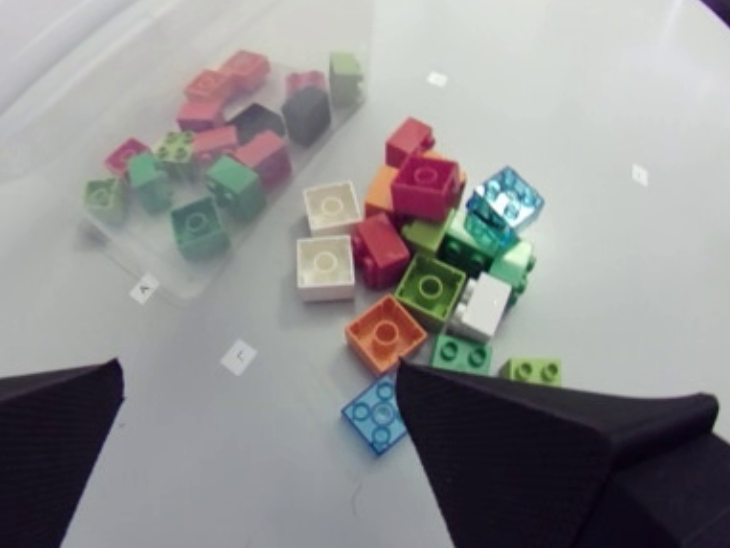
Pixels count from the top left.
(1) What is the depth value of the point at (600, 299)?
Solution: about 25.9cm
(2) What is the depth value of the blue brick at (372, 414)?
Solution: about 21.1cm
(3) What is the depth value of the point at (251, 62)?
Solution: about 18.4cm
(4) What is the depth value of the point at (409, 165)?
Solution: about 25.0cm
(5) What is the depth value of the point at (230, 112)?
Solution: about 19.1cm
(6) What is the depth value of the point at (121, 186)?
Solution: about 15.2cm
